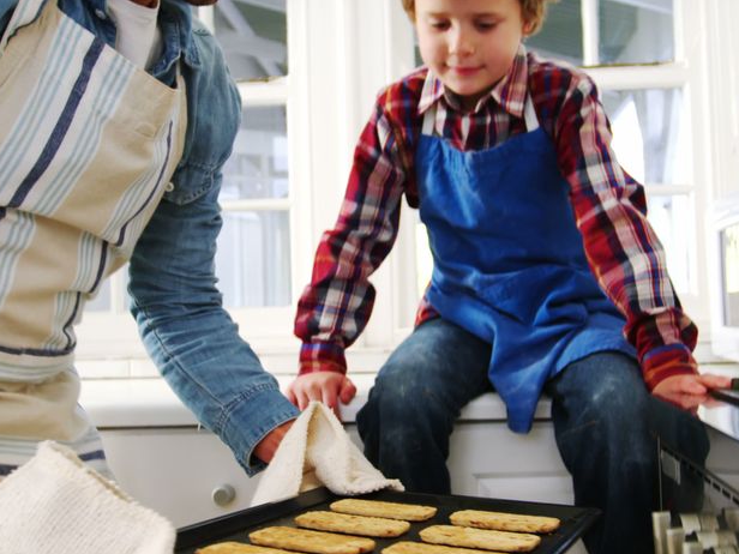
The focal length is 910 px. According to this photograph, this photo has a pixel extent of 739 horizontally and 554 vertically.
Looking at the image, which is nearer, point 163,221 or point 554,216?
point 163,221

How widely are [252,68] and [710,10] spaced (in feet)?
3.14

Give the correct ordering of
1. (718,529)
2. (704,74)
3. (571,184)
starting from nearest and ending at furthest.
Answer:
1. (718,529)
2. (571,184)
3. (704,74)

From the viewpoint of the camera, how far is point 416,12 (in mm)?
1267

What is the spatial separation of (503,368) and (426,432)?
17 cm

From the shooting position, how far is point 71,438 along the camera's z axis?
3.26 feet

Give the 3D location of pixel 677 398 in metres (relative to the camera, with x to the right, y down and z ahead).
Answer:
(0.32, 0.13, 0.93)

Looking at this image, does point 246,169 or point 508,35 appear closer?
point 508,35

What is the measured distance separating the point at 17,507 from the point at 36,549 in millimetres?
27

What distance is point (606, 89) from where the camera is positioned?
6.08ft

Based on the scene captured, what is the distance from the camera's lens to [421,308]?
137cm

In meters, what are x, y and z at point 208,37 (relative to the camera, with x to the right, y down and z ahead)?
(-0.18, -0.27, 1.04)

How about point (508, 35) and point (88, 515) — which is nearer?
point (88, 515)

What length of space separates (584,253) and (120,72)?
728 mm

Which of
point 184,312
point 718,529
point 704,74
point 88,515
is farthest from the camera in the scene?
point 704,74

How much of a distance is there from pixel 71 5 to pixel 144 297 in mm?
350

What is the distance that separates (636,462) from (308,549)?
0.49 metres

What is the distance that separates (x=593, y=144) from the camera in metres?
1.23

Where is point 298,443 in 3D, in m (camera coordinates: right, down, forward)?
(-0.06, 0.15, 0.84)

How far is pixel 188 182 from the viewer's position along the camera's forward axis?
40.8 inches

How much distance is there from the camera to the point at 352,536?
688mm

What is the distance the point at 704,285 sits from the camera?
1.82 metres

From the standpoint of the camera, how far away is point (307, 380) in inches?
47.4
